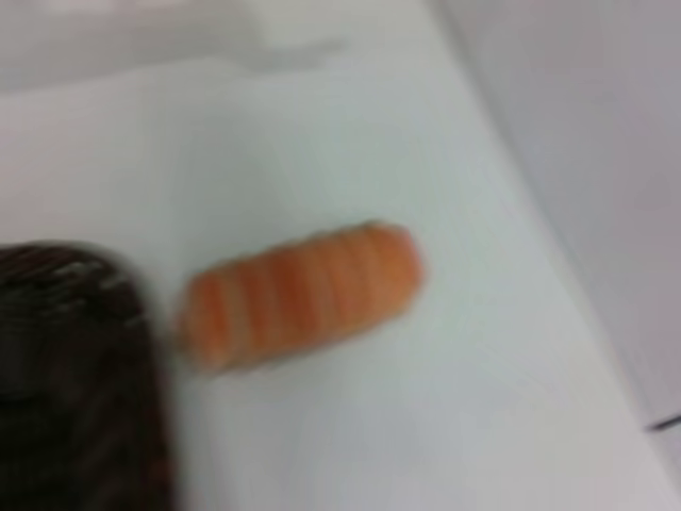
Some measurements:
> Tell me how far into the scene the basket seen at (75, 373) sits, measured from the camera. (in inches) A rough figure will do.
14
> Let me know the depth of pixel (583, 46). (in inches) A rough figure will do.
17
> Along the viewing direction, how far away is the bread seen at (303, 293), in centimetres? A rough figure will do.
35
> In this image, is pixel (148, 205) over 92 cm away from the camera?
no
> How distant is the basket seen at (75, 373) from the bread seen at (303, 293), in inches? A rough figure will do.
5
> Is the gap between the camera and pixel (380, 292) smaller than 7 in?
no
